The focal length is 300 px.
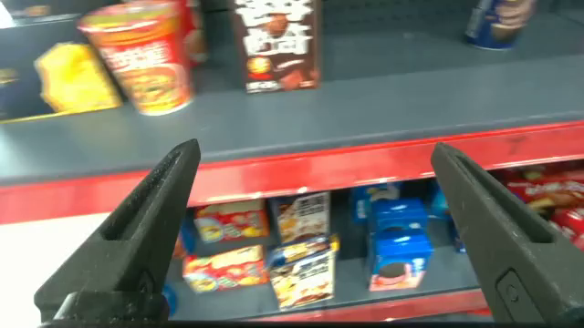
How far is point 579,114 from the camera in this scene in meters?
0.308

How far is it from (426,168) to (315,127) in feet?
0.420

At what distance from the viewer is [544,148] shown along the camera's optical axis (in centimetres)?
31.0

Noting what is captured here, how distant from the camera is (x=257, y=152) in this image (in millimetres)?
319

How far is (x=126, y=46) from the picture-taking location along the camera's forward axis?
0.313 metres

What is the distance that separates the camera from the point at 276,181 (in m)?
0.336

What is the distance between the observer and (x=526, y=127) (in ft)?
1.013

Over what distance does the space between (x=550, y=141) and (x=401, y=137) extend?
15.5 cm

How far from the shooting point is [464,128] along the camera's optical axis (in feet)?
1.015

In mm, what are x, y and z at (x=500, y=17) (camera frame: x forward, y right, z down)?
(407, 290, -208)

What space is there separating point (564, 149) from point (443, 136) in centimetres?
12.9

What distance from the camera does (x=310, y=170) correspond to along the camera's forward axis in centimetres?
32.8

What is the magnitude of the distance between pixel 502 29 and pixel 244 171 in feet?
1.349

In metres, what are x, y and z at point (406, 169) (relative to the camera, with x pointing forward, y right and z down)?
(0.325, 0.126, 0.002)

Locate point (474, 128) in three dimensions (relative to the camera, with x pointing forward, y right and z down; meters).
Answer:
(0.309, 0.192, -0.041)

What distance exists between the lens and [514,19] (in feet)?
1.330
